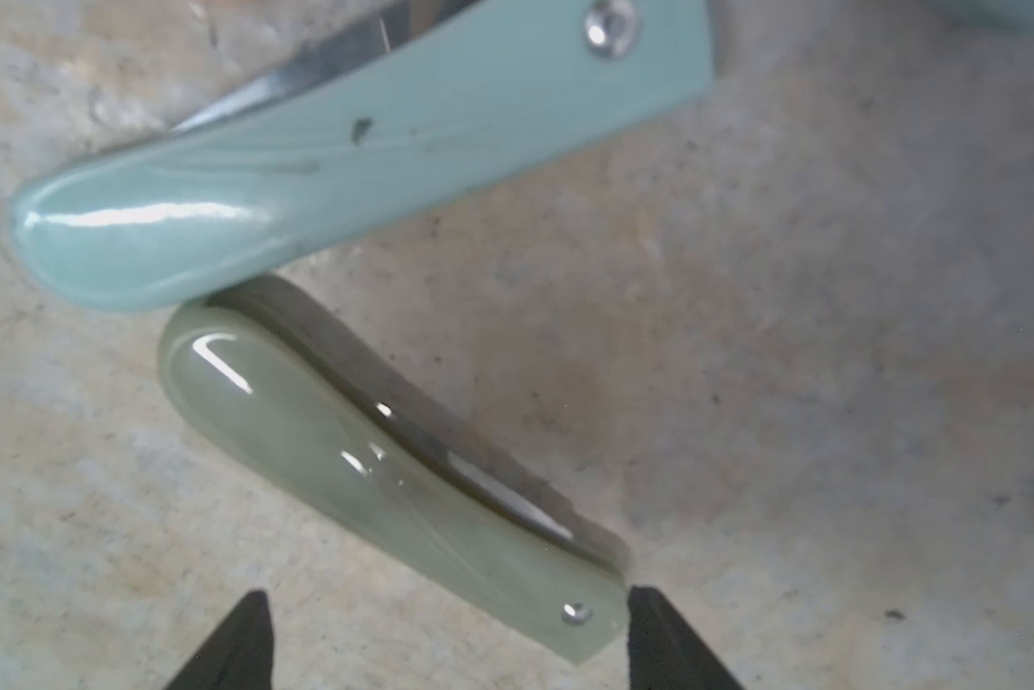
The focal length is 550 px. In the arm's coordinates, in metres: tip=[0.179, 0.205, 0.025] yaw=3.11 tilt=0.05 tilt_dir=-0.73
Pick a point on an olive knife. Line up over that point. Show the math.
Olive knife: at (386, 487)
Going straight down, the gripper lands at: (461, 564)
Gap right in the image ≈ -0.013 m
Gap up in the image ≈ 0.017 m
Image right, in the arm's axes = (cos(yaw), sin(yaw)) = (cos(3.11), sin(3.11)) = (-1.000, 0.032)
Image up, in the arm's axes = (-sin(yaw), cos(yaw)) = (-0.032, -1.000)
Move = gap right × image right + gap up × image up = -0.013 × (-1.000, 0.032) + 0.017 × (-0.032, -1.000) = (0.012, -0.017) m
New position = tip + move = (0.179, 0.205) + (0.012, -0.017) = (0.191, 0.188) m
Length of the move = √(0.012² + (-0.017)²) = 0.021 m
Lined up already (within 0.02 m)? 0.021 ≥ 0.02, so no
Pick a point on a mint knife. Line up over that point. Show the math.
Mint knife: at (361, 166)
Going straight down, the gripper lands at: (461, 564)
Gap right in the image ≈ -0.013 m
Gap up in the image ≈ 0.069 m
Image right, in the arm's axes = (cos(yaw), sin(yaw)) = (cos(3.11), sin(3.11)) = (-1.000, 0.032)
Image up, in the arm's axes = (-sin(yaw), cos(yaw)) = (-0.032, -1.000)
Move = gap right × image right + gap up × image up = -0.013 × (-1.000, 0.032) + 0.069 × (-0.032, -1.000) = (0.011, -0.069) m
New position = tip + move = (0.179, 0.205) + (0.011, -0.069) = (0.190, 0.136) m
Length of the move = √(0.011² + (-0.069)²) = 0.070 m
Lined up already (within 0.02 m)? 0.070 ≥ 0.02, so no
